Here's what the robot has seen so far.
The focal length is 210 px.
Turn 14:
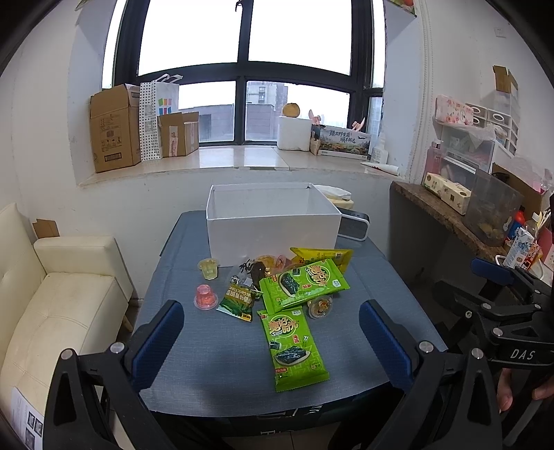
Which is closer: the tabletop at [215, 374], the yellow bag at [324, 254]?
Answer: the tabletop
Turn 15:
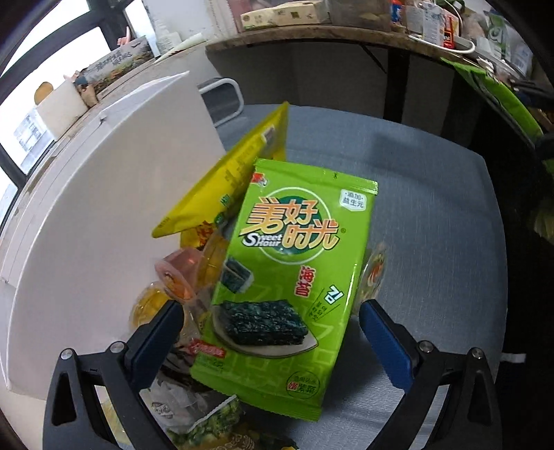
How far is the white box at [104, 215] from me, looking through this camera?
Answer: approximately 10.2 cm
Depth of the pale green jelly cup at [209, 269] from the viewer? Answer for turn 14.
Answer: approximately 42.1 cm
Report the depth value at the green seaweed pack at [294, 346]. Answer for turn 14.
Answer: approximately 29.5 cm
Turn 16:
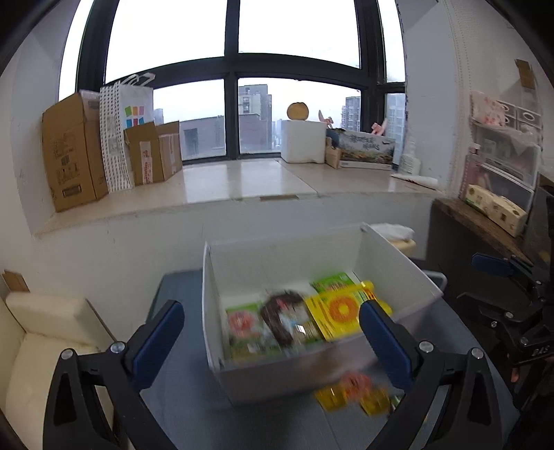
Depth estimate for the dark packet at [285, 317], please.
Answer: approximately 30.1 cm
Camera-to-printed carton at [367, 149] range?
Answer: approximately 77.2 cm
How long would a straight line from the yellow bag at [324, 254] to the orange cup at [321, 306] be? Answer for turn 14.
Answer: approximately 10.6 cm
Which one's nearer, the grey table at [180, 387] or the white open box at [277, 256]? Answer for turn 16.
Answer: the grey table
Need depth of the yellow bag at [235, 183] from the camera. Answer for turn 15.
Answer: approximately 13.0 cm
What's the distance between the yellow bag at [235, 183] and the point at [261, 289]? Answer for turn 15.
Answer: approximately 6.6 cm
